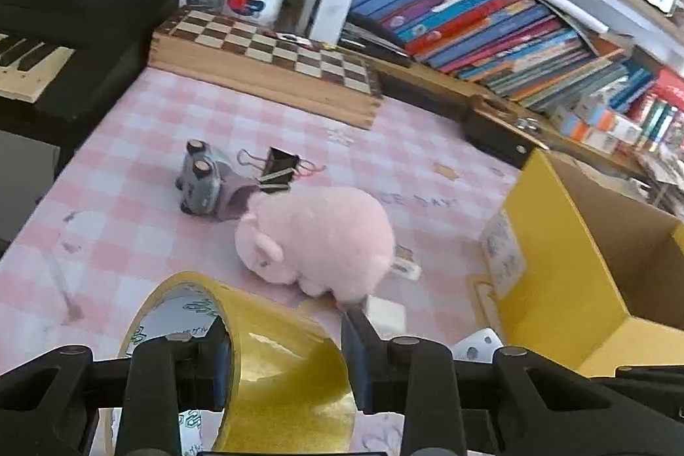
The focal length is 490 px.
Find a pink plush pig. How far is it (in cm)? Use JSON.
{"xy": [318, 241], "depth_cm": 31.6}
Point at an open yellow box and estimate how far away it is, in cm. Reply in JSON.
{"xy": [629, 264], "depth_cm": 46.4}
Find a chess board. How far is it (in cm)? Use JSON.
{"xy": [276, 55], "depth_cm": 58.0}
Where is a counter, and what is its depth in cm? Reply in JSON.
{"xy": [151, 173], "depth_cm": 40.4}
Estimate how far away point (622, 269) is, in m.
0.470
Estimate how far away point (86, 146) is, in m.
0.405
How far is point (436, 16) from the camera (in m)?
0.723
